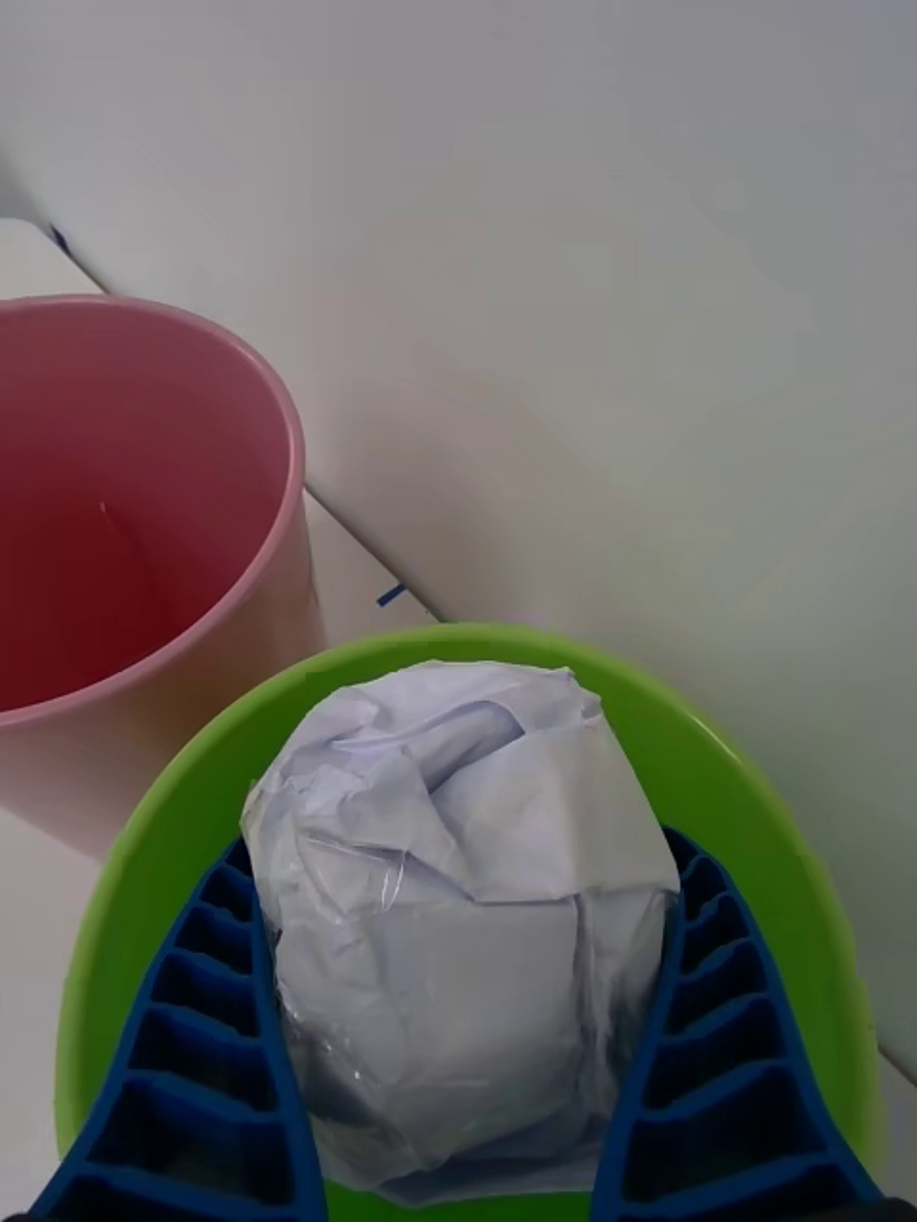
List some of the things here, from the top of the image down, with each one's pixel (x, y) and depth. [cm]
1. pink bin: [155, 564], 36.8 cm
2. green bin: [694, 781], 19.5 cm

